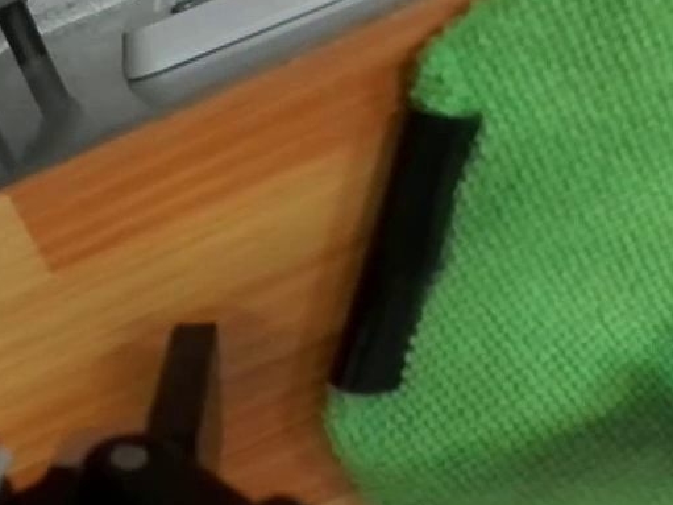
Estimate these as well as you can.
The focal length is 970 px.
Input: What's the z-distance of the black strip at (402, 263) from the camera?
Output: Roughly 0.168 metres.
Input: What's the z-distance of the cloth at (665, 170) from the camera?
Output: Roughly 0.164 metres.
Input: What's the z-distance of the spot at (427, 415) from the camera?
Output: Roughly 0.178 metres.
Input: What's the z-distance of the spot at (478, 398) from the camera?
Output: Roughly 0.176 metres.
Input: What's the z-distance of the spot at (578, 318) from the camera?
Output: Roughly 0.175 metres.
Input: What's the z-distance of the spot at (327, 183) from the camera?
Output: Roughly 0.174 metres.
